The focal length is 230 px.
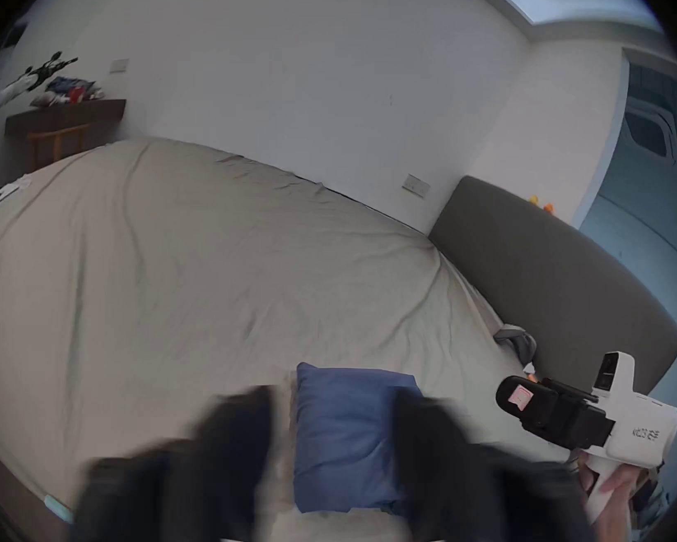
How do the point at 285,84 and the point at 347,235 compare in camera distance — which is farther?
the point at 285,84

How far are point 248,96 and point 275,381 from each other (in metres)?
1.369

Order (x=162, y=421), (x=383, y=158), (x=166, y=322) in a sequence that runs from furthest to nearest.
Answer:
(x=383, y=158)
(x=166, y=322)
(x=162, y=421)

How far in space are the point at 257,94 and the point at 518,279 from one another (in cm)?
153.2

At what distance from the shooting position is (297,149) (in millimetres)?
1195

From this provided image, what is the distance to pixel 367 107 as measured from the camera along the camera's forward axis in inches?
43.09

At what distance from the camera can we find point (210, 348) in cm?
26.1

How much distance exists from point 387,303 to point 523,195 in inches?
38.47

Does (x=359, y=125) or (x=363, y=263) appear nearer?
(x=363, y=263)

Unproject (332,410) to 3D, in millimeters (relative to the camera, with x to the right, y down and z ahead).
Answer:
(-6, 150, 223)

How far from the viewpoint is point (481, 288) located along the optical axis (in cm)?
96.0

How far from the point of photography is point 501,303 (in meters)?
0.826

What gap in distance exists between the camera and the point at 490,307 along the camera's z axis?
87.9 cm

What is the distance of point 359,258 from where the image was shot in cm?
68.7

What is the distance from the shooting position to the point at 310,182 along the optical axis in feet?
4.105

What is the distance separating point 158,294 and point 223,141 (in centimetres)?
119.4

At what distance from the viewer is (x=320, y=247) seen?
2.088 feet

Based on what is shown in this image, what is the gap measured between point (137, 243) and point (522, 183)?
147.7cm

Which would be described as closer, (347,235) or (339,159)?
(347,235)

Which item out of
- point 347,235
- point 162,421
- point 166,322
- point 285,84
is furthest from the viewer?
point 285,84

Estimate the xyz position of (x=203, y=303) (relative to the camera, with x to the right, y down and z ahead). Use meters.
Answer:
(-0.202, 0.047, 0.312)

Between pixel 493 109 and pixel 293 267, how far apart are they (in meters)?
1.636

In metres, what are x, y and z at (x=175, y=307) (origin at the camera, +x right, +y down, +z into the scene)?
(-0.233, 0.049, 0.281)
